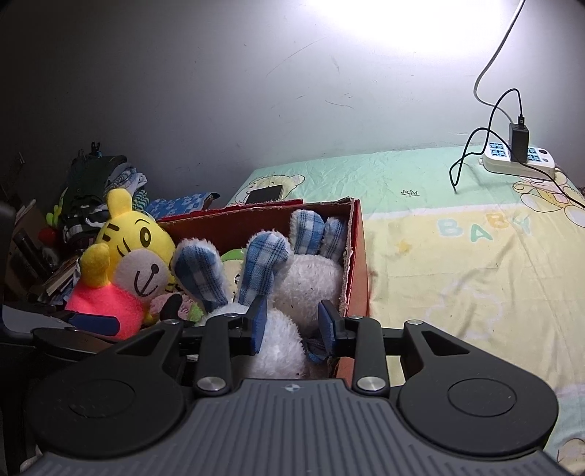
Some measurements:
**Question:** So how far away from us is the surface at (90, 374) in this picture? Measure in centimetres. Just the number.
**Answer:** 5

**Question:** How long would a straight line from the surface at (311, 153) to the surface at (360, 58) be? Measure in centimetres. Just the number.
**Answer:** 27

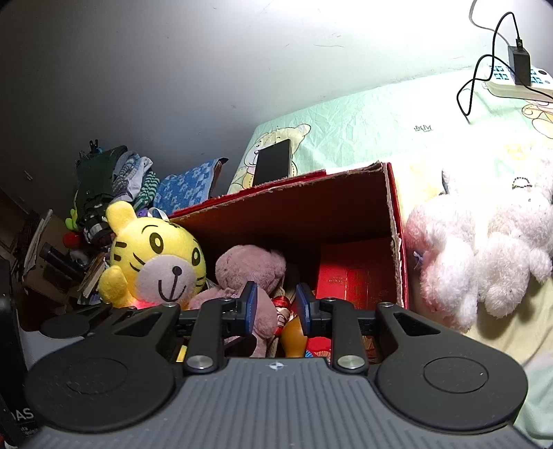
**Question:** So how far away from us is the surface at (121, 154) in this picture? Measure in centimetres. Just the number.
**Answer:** 64

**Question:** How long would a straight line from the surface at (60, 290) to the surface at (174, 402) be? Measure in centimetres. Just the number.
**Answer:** 125

